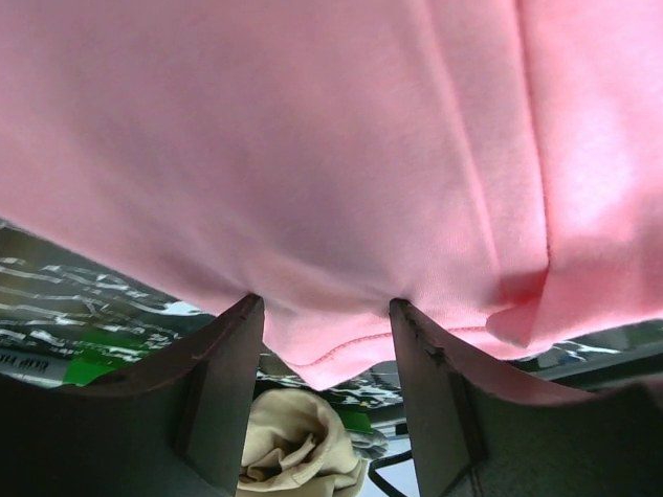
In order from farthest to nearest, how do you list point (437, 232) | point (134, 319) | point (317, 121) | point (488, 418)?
point (134, 319)
point (437, 232)
point (317, 121)
point (488, 418)

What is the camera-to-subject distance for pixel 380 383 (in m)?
0.251

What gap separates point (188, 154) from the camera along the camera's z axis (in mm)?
91

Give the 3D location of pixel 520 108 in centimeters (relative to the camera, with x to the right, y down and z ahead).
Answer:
(3.7, -2.7, 7.9)

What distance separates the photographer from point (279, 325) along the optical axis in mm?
158

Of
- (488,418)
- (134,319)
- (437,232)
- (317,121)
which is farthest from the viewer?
(134,319)

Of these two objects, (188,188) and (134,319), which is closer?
(188,188)

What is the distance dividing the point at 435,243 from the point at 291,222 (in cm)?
4.0

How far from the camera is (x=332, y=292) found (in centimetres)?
13.8

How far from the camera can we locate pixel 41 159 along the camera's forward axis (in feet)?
0.312

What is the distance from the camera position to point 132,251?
4.98 inches

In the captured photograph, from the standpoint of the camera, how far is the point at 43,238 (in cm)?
12.5

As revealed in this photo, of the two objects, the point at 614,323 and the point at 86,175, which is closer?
the point at 86,175

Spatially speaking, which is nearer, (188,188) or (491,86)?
(491,86)

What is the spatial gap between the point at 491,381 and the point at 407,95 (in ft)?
0.181

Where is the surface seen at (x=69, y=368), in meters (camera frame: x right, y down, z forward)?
(-0.155, 0.071, 0.238)

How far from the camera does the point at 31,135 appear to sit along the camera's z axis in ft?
0.292

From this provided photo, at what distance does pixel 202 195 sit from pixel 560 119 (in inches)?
3.21

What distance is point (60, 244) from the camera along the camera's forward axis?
12.7 cm

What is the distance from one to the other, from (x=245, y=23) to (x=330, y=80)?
0.017 metres

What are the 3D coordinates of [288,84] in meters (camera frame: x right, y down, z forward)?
(-0.008, -0.031, 0.076)

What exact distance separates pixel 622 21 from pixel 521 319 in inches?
3.69

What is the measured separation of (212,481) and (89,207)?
7.6 cm
